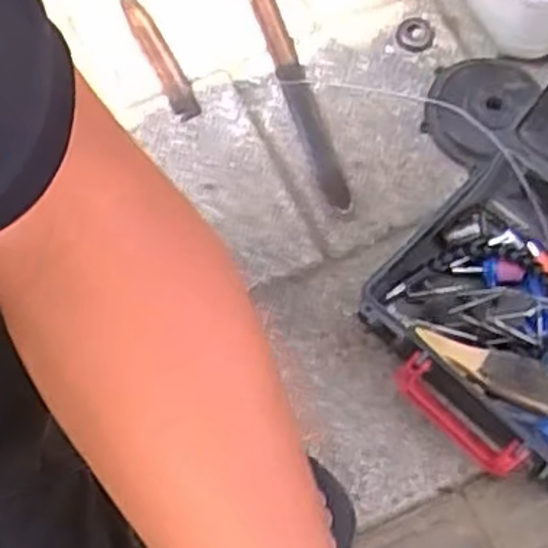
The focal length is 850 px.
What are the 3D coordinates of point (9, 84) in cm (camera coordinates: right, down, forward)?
(-8.1, -5.8, 25.5)

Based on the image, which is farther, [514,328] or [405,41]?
[405,41]

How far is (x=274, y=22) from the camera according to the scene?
971 mm

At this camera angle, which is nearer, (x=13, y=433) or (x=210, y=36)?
(x=13, y=433)

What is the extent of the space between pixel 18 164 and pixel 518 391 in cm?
61.9

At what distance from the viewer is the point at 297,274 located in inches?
34.40

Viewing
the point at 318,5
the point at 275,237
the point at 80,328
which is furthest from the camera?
the point at 318,5

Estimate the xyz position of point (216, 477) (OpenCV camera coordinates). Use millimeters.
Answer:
(-21, 71, 298)

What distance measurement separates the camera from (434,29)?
0.975 meters

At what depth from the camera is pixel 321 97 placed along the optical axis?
0.930 meters

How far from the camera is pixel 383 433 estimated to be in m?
0.832

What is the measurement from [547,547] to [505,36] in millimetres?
523

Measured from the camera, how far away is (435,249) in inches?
33.88

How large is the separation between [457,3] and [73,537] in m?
0.790

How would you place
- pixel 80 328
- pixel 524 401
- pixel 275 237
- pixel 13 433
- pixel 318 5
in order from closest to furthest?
pixel 80 328, pixel 13 433, pixel 524 401, pixel 275 237, pixel 318 5

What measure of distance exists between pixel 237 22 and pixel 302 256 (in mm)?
289

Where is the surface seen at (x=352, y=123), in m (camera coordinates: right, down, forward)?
(0.083, -0.162, 0.929)

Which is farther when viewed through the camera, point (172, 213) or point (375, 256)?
point (375, 256)

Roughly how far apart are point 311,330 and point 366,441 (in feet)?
0.400

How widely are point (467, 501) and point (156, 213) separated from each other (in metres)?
0.613

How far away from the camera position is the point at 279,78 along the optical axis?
3.082ft

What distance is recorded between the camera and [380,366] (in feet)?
2.808

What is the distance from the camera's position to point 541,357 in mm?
815
